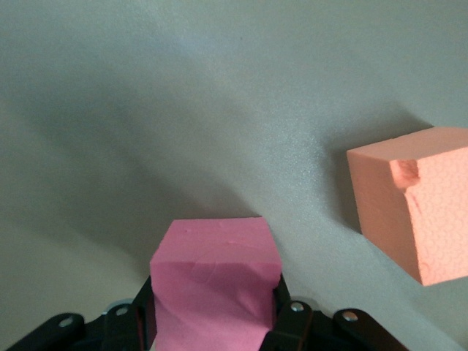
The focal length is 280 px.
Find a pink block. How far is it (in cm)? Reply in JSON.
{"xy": [216, 267], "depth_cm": 12.6}
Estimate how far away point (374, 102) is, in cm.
17.4
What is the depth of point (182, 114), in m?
0.172
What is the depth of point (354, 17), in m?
0.166
